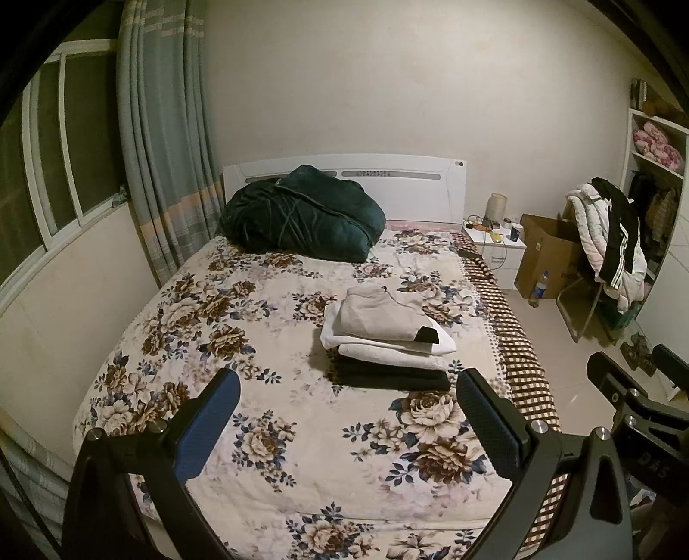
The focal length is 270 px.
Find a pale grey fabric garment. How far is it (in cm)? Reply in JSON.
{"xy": [371, 312], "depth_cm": 70.7}
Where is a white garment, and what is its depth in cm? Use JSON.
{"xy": [364, 353], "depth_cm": 64.6}
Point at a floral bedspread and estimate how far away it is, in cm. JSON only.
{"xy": [321, 469], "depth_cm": 50.7}
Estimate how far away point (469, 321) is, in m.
0.892
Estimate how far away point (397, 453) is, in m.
0.533
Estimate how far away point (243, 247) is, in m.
1.408
